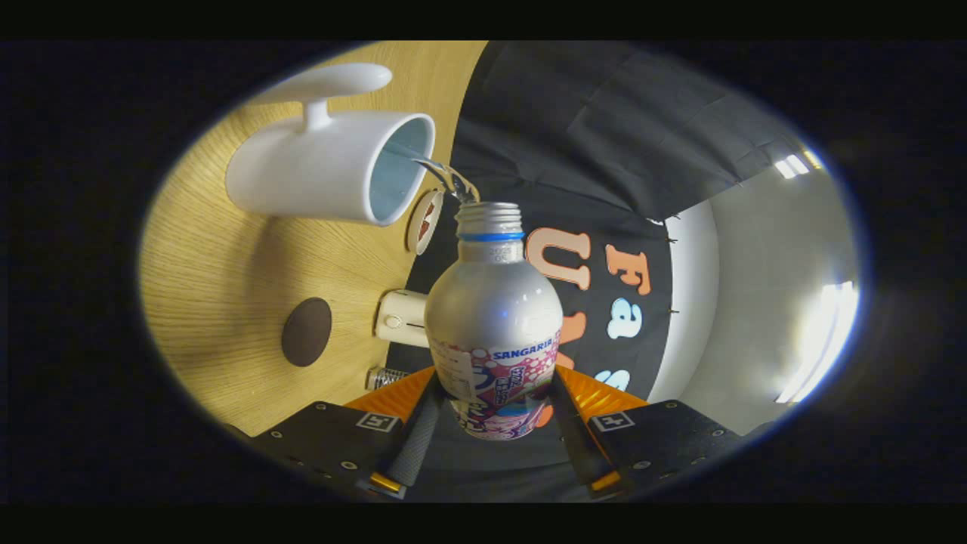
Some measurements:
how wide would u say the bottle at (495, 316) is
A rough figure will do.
2 inches
